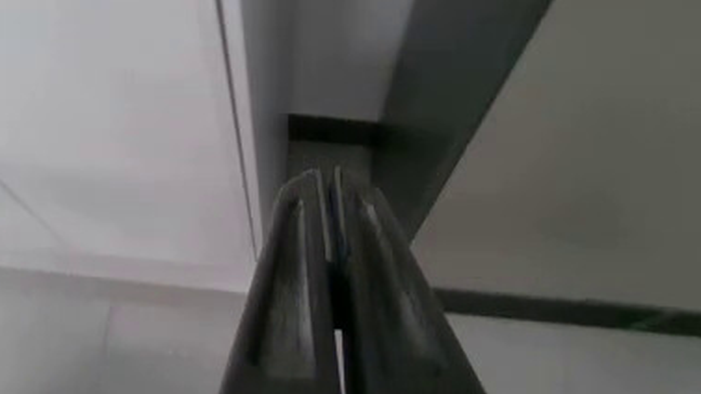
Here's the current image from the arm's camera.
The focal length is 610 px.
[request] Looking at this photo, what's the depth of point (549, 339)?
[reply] 43.0 inches
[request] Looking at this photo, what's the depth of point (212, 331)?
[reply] 39.9 inches
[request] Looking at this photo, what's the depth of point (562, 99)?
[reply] 18.8 inches
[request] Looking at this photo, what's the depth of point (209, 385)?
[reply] 38.7 inches
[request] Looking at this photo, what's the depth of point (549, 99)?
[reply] 18.7 inches
